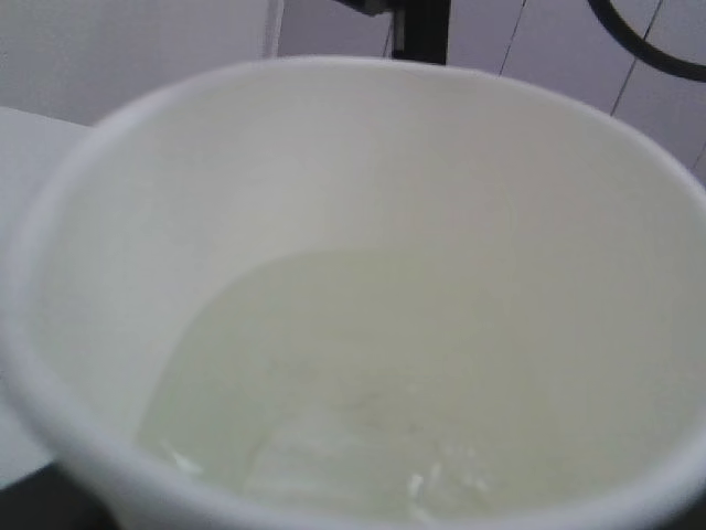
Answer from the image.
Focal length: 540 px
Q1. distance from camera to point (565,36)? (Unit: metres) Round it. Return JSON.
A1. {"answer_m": 1.3}

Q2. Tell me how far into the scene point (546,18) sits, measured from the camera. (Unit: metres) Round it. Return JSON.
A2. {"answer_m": 1.3}

